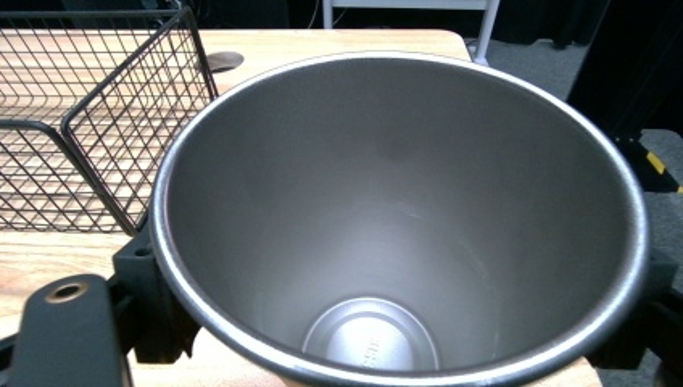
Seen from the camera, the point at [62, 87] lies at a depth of 13in.
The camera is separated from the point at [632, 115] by 41in.
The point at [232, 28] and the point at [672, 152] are 78in apart.
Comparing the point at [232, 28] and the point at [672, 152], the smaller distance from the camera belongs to the point at [672, 152].
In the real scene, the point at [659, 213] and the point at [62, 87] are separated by 57in, point to point.
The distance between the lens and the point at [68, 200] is 9in.
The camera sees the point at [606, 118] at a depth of 43in.
